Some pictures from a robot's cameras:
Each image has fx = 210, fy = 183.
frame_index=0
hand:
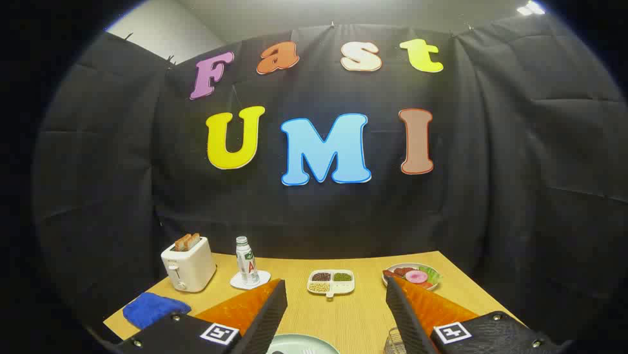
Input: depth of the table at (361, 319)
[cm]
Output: 42.5 cm
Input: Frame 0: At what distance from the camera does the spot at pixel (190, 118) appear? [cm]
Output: 101.6 cm
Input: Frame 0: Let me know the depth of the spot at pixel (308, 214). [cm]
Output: 87.8 cm
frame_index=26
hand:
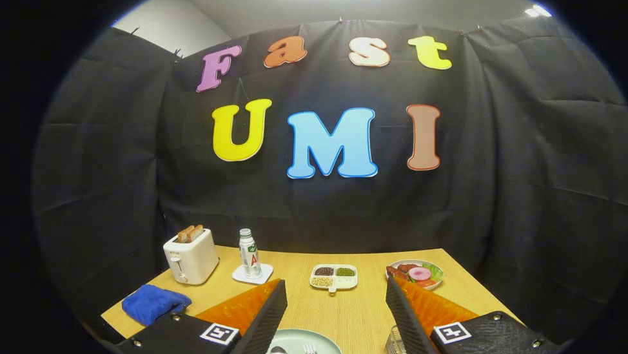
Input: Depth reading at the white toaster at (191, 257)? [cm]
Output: 56.7 cm
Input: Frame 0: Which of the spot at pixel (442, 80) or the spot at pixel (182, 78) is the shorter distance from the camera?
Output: the spot at pixel (442, 80)
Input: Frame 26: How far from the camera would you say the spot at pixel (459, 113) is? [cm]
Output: 77.4 cm
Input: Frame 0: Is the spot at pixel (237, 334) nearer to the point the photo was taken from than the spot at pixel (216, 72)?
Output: yep
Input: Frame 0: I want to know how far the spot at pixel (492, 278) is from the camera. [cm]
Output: 61.0 cm
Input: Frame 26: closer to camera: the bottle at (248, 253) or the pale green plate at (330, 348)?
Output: the pale green plate
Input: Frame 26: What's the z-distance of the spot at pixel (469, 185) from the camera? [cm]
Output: 76.1 cm
